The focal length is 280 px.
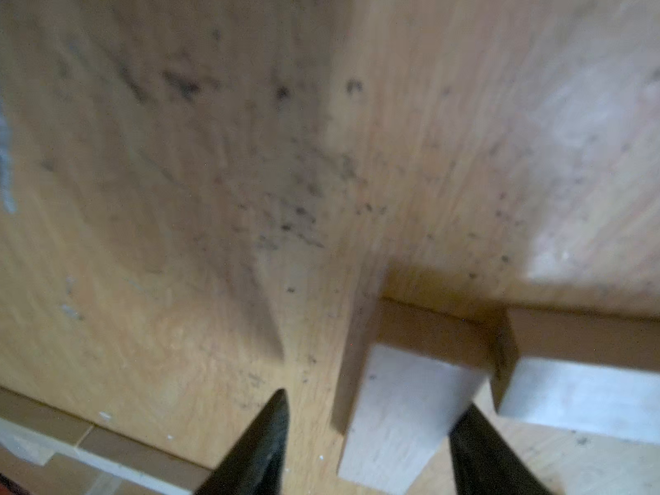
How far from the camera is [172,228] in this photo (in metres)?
0.084

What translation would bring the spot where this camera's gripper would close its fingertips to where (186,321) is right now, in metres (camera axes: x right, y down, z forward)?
(-0.063, -0.024, 0.014)

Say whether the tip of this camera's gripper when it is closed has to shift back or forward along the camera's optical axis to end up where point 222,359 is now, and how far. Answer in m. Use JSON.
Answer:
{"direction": "forward", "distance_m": 0.021}

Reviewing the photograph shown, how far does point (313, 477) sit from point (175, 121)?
18.0 cm

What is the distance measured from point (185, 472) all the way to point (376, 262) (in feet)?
0.715

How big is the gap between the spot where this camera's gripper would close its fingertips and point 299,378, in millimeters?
26

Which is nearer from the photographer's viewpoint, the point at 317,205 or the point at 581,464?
the point at 317,205

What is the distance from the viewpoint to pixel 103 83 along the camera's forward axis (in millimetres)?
66

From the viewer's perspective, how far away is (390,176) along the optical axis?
0.057 m

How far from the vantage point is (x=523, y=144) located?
46 mm

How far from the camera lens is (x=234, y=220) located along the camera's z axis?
0.249 ft

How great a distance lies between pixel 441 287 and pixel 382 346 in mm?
20

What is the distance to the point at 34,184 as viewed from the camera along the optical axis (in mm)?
91

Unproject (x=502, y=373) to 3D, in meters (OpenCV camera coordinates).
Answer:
(0.041, 0.028, 0.062)

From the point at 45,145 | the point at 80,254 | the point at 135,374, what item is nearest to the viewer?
the point at 45,145

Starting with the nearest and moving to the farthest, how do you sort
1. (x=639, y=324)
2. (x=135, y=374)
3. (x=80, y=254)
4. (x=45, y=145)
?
(x=639, y=324) < (x=45, y=145) < (x=80, y=254) < (x=135, y=374)

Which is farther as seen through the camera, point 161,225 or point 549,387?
point 161,225

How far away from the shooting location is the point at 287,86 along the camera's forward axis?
0.054 m

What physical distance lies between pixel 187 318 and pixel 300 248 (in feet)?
0.195

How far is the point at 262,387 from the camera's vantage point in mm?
120

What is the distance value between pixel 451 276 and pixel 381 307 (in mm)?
19

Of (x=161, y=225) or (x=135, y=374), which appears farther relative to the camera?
(x=135, y=374)

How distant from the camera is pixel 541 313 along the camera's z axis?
6.0 cm

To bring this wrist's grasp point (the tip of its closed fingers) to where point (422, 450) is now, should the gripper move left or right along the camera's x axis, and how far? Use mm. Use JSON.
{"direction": "right", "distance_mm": 18}

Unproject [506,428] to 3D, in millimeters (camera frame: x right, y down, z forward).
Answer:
(62, 59, 91)

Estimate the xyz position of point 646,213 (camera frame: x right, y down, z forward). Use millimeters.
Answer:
(59, -6, 45)

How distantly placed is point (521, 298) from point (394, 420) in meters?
0.047
